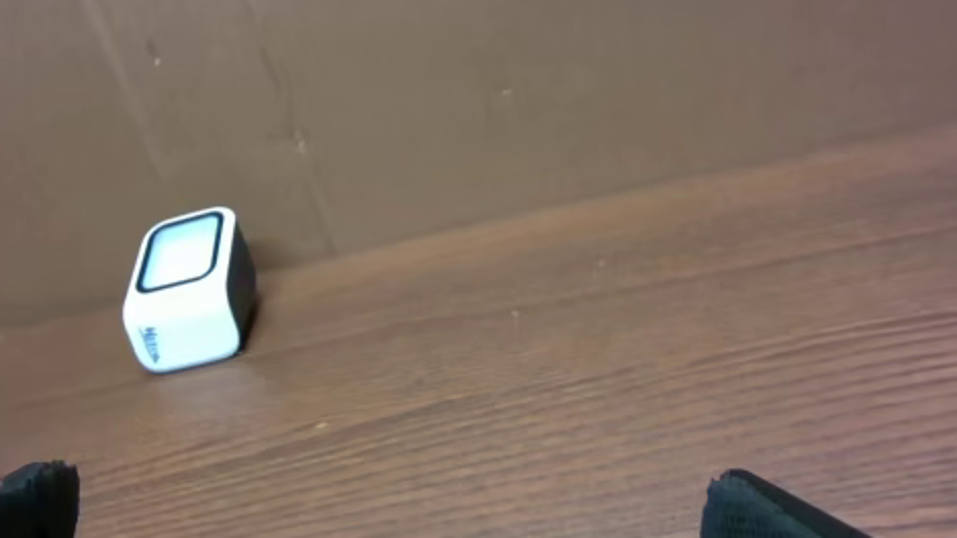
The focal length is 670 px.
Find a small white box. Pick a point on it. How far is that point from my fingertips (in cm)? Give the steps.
Where the fingertips would meet: at (389, 500), depth ~ 9.5 cm
Small white box: at (189, 301), depth ~ 52.2 cm
Ahead = object depth - fingertip depth = 52.2 - 9.5 = 42.7 cm
Right of the fingertips ~ -15.8 cm
Down from the fingertips ~ 0.0 cm
Straight-line distance = sqrt(ahead**2 + right**2 + down**2) = sqrt(42.7**2 + (-15.8)**2 + 0.0**2) = 45.5 cm
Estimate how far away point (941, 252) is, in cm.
40.9
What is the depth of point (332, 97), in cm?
60.2
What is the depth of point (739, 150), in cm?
58.4
